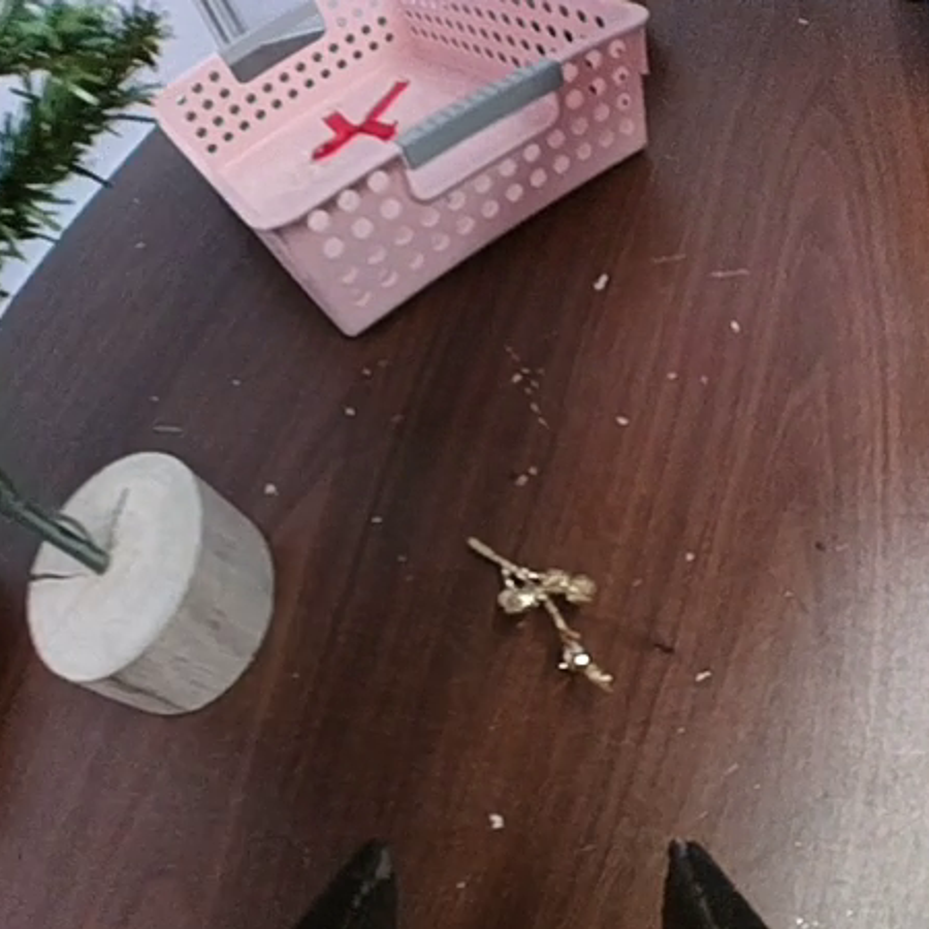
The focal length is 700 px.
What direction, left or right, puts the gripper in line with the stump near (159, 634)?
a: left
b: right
a
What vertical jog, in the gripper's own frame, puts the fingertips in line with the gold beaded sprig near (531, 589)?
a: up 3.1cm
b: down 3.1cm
b
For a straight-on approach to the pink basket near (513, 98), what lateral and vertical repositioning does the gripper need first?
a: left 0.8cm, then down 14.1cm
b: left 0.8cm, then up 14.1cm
b
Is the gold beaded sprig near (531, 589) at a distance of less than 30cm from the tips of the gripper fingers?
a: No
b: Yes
b
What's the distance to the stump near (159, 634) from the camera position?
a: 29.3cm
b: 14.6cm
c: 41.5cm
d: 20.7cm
d
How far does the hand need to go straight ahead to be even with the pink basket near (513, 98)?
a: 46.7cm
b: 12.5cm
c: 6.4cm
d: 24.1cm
d
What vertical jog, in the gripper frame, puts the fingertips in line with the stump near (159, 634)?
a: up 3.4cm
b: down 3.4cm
b
